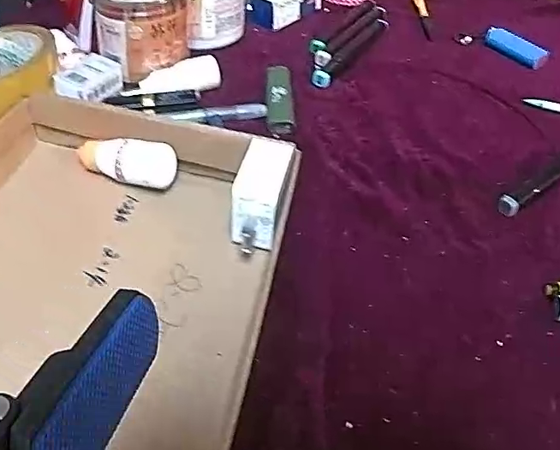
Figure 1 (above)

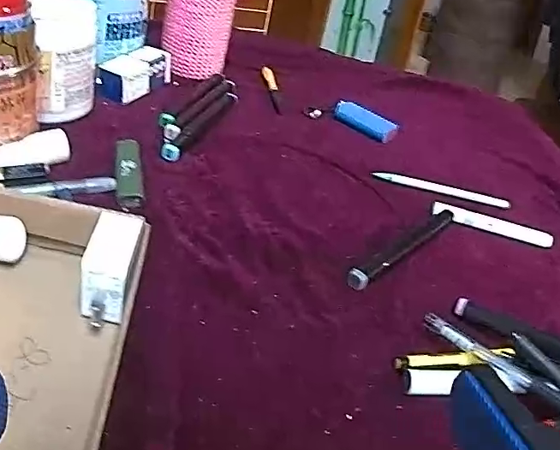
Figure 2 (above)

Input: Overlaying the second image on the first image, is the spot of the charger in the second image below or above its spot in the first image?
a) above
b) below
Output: b
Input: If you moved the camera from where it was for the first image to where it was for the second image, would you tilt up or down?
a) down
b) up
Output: b
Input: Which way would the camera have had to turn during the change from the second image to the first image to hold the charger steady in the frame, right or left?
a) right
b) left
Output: a
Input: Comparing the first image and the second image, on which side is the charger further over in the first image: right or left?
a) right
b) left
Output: a
